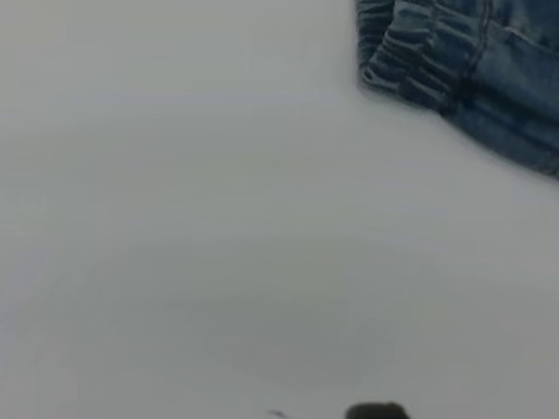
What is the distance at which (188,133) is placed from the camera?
1.510 feet

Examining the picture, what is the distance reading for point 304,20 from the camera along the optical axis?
1.632 ft

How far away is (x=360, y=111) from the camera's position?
469mm

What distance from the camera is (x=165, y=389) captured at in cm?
39.3

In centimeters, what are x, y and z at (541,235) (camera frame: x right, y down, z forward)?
(10.9, 1.1, 43.4)

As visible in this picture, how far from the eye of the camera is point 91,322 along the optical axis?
0.408 meters

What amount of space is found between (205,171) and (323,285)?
7.6 centimetres

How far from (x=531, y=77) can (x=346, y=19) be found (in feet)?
0.311

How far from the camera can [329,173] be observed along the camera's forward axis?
0.450 m

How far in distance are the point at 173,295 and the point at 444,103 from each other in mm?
146

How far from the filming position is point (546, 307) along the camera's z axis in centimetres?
41.5

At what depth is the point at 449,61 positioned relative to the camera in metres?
0.455

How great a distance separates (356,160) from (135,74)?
0.366 feet

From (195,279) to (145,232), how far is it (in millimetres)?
32

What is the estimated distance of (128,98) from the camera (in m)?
0.470

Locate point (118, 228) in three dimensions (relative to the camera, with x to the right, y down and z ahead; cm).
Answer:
(-6.8, 0.8, 43.2)

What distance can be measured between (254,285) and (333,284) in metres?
0.032

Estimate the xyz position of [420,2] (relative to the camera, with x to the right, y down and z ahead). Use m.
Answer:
(0.063, -0.093, 0.467)
